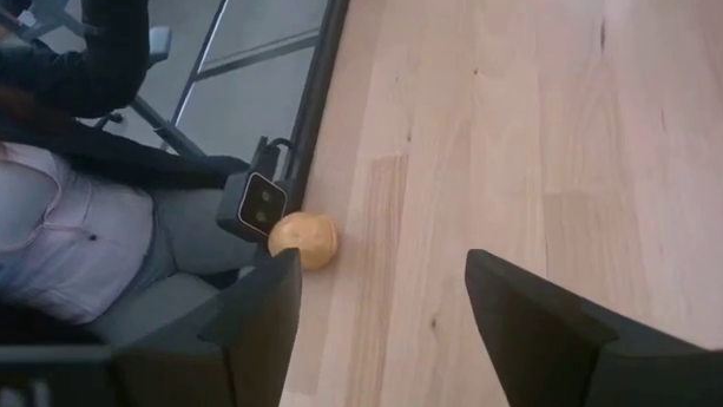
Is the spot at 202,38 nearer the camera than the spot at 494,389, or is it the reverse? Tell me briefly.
The spot at 494,389.
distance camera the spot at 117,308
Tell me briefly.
Around 51.5 centimeters.
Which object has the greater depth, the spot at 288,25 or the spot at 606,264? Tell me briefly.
The spot at 288,25.
